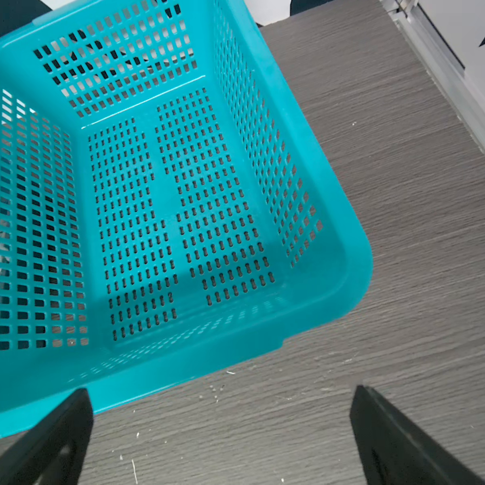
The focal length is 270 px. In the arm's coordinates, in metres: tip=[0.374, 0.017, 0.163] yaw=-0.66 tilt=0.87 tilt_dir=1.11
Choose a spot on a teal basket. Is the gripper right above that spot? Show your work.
Teal basket: pixel (165, 238)
Going straight down, the gripper lands at: (270, 378)
Error right in the image ≈ -0.105 m
Error up in the image ≈ 0.126 m
Image right, in the arm's axes = (cos(yaw), sin(yaw)) = (cos(-0.66), sin(-0.66)) = (0.790, -0.613)
Image up, in the arm's axes = (-sin(yaw), cos(yaw)) = (0.613, 0.790)
Move = error right × image right + error up × image up = -0.105 × (0.790, -0.613) + 0.126 × (0.613, 0.790) = (-0.006, 0.164) m
Goal = tip + move = (0.374, 0.017) + (-0.006, 0.164) = (0.368, 0.181) m
Length of the move = √((-0.006)² + 0.164²) = 0.164 m
Lined up (within 0.02 m)? 0.164 ≥ 0.02, so no
